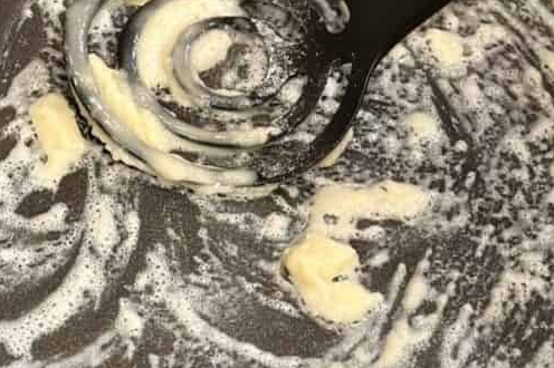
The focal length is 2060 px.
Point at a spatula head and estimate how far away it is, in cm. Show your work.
Pixel: (221, 63)
Opposite edges: (68, 65), (376, 58)
Span in the image = √((376 - 68)² + (65 - 58)²) = 308 px
Physical span ≈ 7.5 cm
Distance from the camera = focal length · physical span / span in the image = 2060 · 7.5 / 308 = 50.2 cm
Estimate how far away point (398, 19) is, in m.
0.49
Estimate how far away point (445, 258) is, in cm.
48.3
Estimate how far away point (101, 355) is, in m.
0.47
